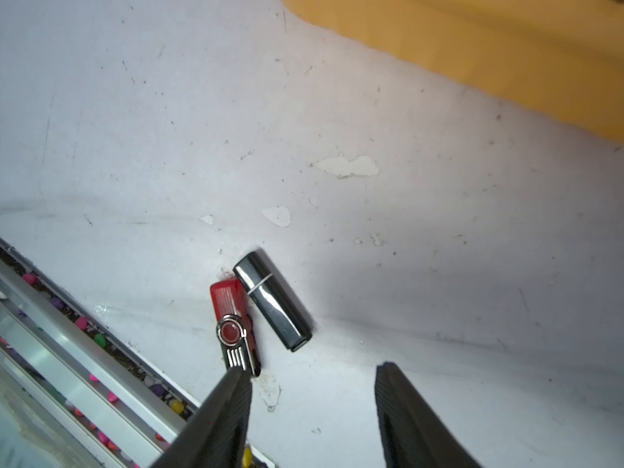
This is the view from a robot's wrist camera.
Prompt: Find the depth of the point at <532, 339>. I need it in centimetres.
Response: approximately 13.1 centimetres

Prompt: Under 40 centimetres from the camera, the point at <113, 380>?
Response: yes

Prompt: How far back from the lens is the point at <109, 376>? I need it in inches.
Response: approximately 7.3 inches

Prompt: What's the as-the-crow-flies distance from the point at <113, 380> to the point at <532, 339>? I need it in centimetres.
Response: approximately 26.0 centimetres

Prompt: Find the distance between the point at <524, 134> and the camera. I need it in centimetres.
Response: approximately 12.7 centimetres

